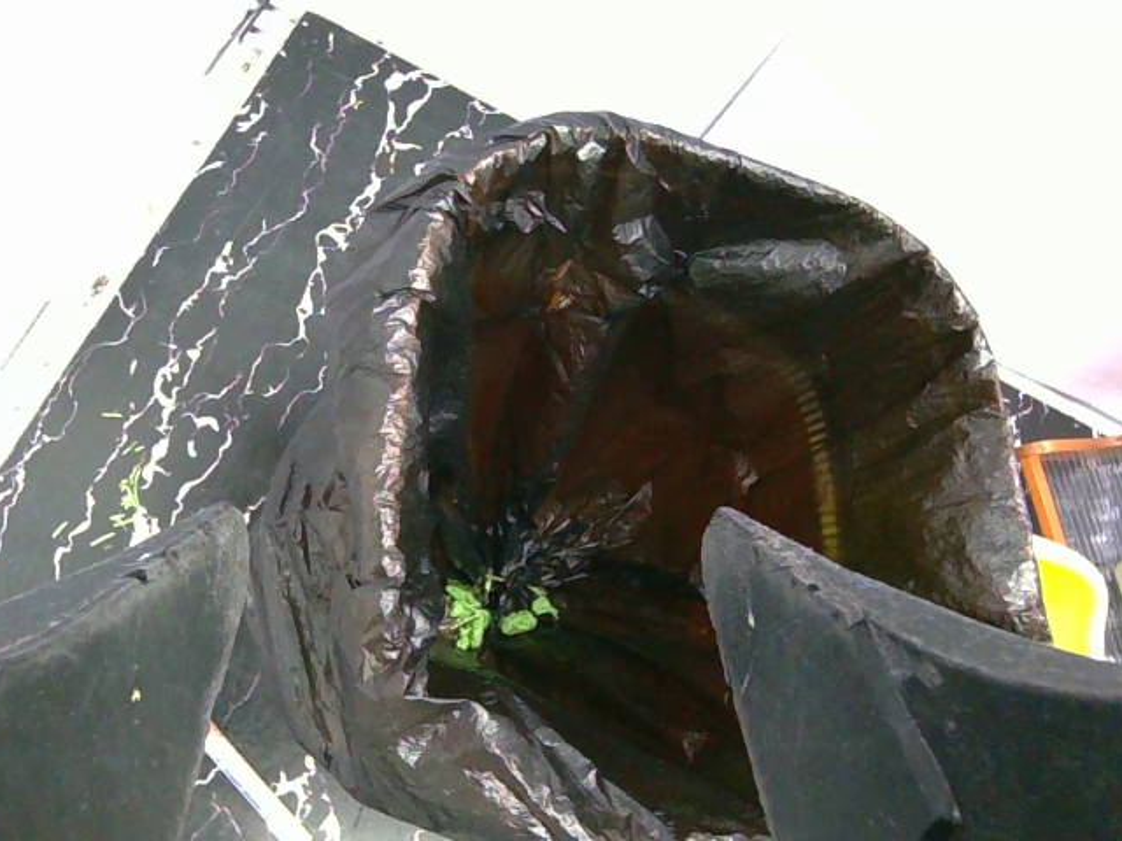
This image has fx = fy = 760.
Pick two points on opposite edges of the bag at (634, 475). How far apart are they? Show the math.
Actual span ≈ 28.5 cm
Opposite edges: (268, 495), (1010, 455)
Span in pixels = √((1010 − 268)² + (495 − 455)²) = 743 px
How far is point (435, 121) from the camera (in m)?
0.638
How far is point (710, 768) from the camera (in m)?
0.332
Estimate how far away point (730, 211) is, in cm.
32.2
